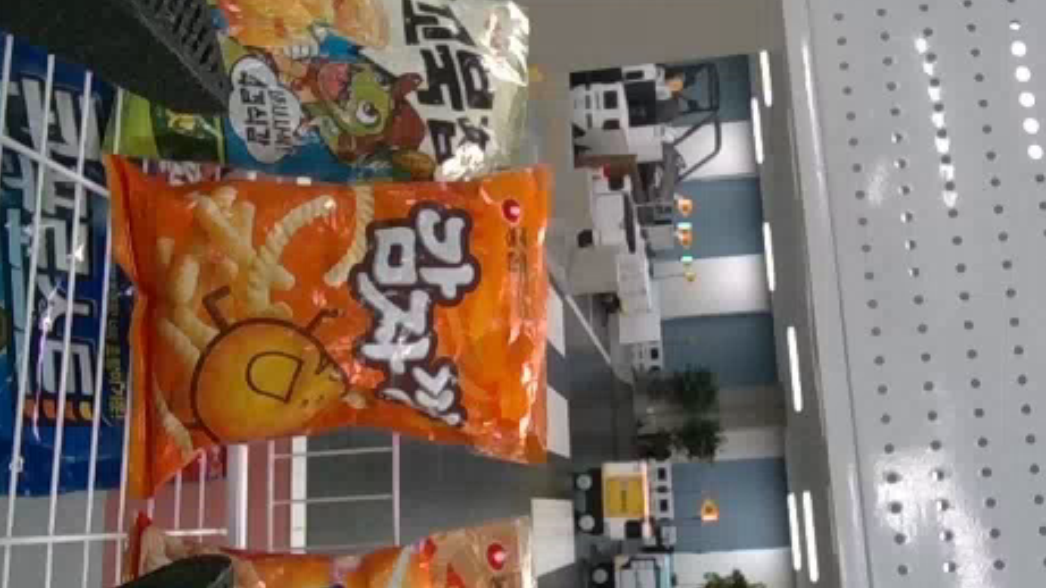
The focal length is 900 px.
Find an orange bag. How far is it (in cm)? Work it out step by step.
Location: (298, 307)
Edge pixels: (132, 326), (543, 326)
Size in the image = 543 − 132 = 411 px
Physical size ≈ 21.2 cm
Distance = focal length × physical size / size in the image = 900 × 21.2 / 411 = 46.4 cm
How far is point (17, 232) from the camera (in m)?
0.447
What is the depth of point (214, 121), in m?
0.451
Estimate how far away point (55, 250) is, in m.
0.453
